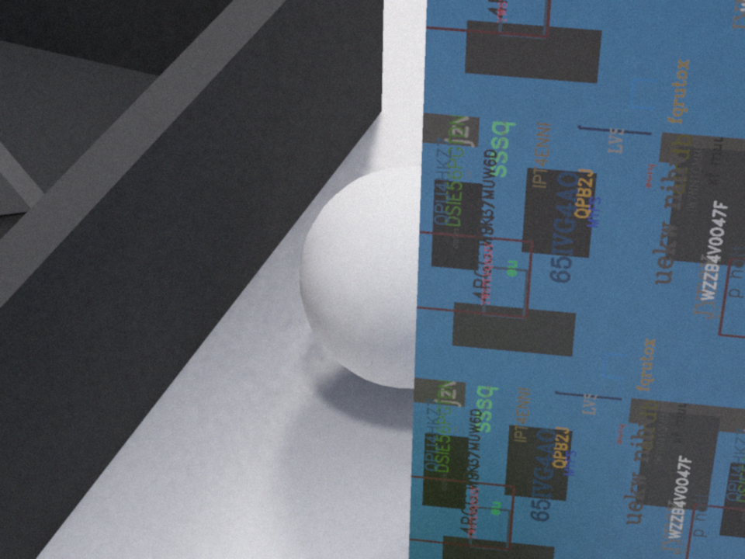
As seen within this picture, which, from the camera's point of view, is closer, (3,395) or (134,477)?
(3,395)

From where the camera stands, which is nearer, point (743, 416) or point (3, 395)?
point (743, 416)

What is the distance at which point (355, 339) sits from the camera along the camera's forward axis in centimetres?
49.3

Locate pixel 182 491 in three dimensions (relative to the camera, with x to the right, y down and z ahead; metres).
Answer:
(-0.046, 0.052, 0.488)

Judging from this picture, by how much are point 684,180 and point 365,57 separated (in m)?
0.277

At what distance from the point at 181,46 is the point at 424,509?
278 millimetres

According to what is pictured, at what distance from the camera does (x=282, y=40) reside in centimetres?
53.8

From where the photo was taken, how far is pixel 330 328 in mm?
497

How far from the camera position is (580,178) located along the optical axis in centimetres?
34.1

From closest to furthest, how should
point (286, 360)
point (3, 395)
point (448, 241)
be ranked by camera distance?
1. point (448, 241)
2. point (3, 395)
3. point (286, 360)

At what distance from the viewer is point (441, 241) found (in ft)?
1.156

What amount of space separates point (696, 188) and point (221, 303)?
8.85 inches

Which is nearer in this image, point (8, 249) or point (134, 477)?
point (8, 249)

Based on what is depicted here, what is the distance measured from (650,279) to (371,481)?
6.17 inches

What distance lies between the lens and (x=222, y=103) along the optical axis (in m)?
0.509

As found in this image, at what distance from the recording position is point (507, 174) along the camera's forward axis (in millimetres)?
342

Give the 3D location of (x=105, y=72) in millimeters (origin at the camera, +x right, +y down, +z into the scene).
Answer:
(-86, -67, 643)

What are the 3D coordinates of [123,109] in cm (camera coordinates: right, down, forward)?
(-7.8, -5.3, 62.5)

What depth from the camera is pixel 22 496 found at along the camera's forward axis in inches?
17.85

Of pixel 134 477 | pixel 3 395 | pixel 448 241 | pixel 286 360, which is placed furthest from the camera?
pixel 286 360

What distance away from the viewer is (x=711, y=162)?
13.21 inches
